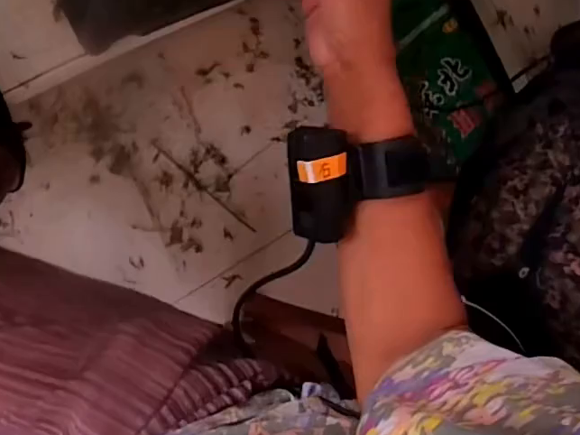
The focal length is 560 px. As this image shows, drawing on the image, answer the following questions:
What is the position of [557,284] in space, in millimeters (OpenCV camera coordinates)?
(250, 63, 464)

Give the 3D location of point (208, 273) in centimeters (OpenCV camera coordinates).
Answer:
(-14.4, 10.1, 99.2)

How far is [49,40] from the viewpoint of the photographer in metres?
0.717

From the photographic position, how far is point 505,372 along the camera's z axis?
272mm

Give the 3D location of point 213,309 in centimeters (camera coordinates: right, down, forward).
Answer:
(-13.4, 16.6, 99.0)

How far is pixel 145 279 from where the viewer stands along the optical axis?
926mm

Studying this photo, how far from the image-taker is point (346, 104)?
0.356 meters

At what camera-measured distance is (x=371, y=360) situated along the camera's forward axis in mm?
378

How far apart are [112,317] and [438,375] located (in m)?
0.213

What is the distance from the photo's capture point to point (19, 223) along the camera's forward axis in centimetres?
83.8

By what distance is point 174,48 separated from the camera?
0.987 m

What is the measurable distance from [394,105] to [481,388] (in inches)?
6.99

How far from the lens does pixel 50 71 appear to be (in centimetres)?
72.5

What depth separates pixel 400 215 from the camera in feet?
1.174
